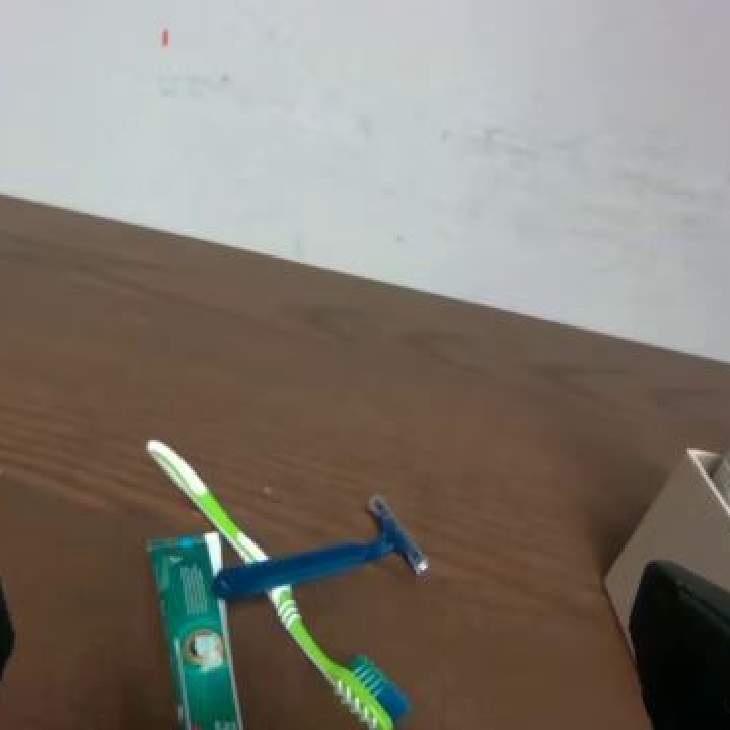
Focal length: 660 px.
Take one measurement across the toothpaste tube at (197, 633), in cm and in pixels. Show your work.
Real size ≈ 2.3 cm
Endpoints: (166, 637), (225, 631)
Size in the image = √((225 − 166)² + (637 − 631)²) = 59 px
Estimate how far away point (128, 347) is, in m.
0.458
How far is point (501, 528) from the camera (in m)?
0.370
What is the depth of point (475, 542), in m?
0.357
